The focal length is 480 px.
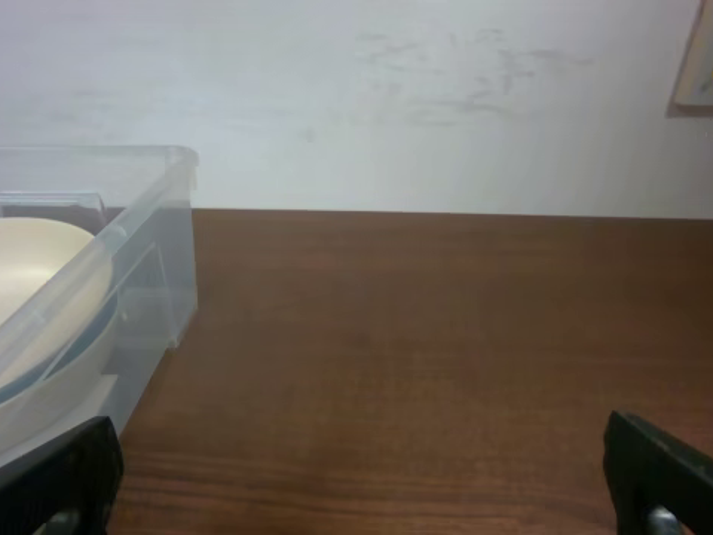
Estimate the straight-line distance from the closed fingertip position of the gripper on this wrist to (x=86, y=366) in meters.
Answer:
0.221

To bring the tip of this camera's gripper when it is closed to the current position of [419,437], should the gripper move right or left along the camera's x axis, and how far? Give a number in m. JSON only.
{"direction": "right", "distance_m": 0.042}

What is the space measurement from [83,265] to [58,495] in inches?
7.00

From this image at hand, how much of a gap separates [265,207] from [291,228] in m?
0.073

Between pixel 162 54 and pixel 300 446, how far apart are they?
470 mm

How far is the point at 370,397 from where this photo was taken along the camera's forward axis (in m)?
0.341

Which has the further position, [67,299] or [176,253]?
[176,253]

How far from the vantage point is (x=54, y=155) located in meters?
0.389

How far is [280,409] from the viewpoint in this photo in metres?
0.330

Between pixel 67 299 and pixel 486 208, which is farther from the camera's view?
pixel 486 208

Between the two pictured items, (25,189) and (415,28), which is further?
(415,28)

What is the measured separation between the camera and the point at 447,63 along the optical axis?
1.765 feet

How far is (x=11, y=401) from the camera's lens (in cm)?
19.3

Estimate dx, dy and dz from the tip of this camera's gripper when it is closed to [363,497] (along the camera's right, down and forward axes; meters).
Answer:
(0.005, 0.096, 0.179)

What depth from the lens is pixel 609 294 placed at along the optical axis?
0.459m

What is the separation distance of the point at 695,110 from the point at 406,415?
50.5cm

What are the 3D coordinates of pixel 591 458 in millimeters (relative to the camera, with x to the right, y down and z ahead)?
(146, 118, 298)

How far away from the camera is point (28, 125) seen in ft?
1.932

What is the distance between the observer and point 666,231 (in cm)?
58.7

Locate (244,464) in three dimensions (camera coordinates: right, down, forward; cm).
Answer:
(-6.8, 11.9, 29.1)

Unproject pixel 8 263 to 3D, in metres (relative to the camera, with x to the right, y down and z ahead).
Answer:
(-0.274, -0.003, 0.373)

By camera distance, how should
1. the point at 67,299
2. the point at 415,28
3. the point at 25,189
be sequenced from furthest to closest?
the point at 415,28, the point at 25,189, the point at 67,299

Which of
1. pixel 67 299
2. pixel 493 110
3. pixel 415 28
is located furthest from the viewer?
pixel 493 110

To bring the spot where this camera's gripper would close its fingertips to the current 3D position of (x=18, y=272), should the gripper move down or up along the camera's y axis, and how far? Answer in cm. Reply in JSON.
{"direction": "up", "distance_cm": 3.0}

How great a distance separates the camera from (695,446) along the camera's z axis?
307 millimetres

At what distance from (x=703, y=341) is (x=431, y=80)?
371 mm

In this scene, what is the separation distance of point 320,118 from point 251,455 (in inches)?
15.96
